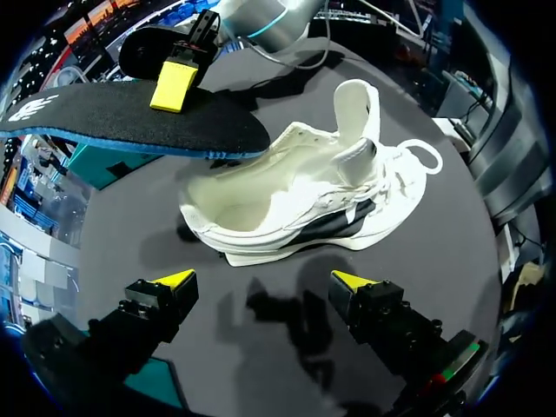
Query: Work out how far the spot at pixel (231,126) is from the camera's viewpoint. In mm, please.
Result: 116
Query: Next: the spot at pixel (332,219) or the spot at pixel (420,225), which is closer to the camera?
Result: spot at pixel (332,219)
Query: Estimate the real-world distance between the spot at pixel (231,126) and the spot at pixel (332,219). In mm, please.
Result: 109
